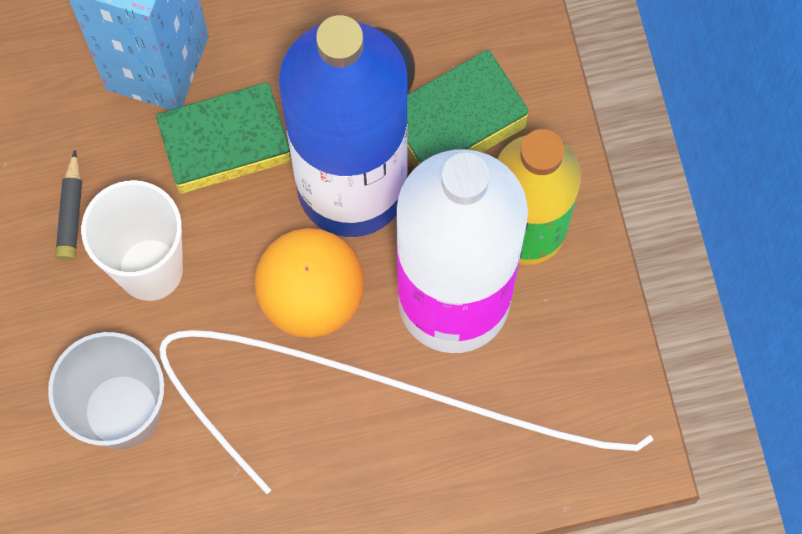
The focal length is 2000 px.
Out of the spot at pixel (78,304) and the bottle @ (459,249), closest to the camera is the bottle @ (459,249).
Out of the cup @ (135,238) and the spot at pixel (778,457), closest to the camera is the cup @ (135,238).
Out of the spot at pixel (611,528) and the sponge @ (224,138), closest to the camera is the sponge @ (224,138).
